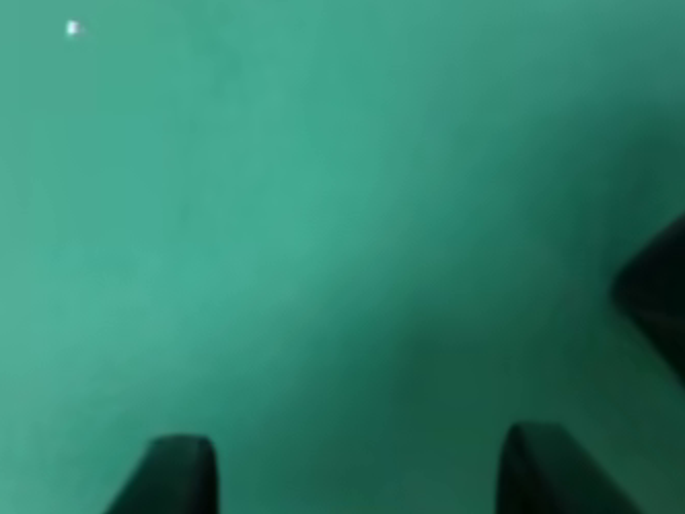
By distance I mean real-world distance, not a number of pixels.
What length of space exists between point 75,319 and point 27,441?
0.024 m

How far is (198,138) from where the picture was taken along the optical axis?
0.231 meters

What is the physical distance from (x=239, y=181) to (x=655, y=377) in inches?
3.77

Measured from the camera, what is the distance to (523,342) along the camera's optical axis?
253 mm

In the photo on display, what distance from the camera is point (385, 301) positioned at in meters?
0.245

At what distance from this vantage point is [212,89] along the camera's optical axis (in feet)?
0.757

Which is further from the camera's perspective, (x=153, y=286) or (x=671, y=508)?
(x=671, y=508)

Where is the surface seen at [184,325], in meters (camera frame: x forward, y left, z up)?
(0.235, 0.030, -0.013)

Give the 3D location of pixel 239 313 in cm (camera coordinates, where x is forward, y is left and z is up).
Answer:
(23.8, 2.0, -1.1)

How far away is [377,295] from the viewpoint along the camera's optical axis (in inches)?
9.62

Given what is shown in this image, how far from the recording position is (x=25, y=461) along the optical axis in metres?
0.232

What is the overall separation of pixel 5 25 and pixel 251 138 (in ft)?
0.161

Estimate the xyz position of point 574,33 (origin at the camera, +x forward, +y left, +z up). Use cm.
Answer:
(24.6, -4.5, 4.4)

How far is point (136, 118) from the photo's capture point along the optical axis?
0.228m

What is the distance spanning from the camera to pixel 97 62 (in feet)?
0.739

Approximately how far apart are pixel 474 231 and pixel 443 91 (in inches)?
1.11

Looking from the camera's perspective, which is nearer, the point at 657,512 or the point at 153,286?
the point at 153,286

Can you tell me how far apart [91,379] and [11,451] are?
0.019 meters

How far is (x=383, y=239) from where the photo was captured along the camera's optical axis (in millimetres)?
243

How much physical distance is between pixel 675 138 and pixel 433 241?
0.054 m
